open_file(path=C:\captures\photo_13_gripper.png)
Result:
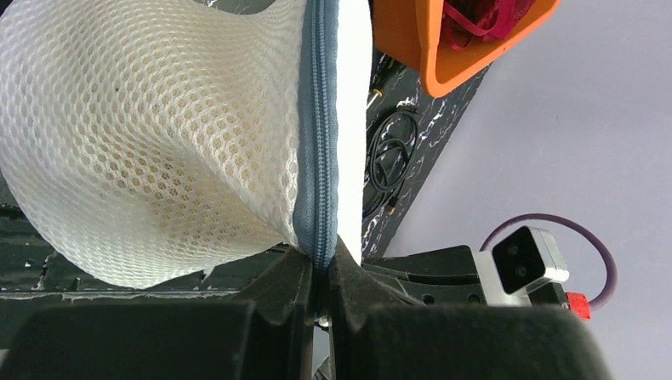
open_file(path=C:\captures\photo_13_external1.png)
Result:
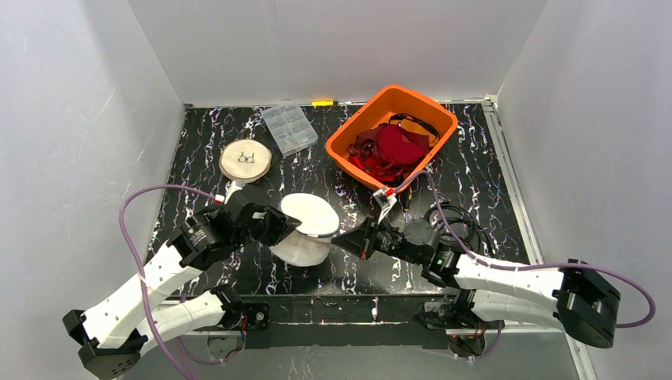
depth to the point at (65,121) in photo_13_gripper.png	14.1 cm.
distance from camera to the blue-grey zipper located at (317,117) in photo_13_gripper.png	10.7 cm.
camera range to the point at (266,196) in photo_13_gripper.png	11.6 cm.
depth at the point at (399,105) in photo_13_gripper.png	57.9 cm.
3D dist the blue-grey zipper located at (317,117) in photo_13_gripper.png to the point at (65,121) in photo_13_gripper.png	10.7 cm.
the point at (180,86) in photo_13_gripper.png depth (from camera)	13.0 cm.
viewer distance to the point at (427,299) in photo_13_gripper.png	25.4 cm.
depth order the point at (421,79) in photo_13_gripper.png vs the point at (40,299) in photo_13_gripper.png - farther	The point at (421,79) in photo_13_gripper.png.
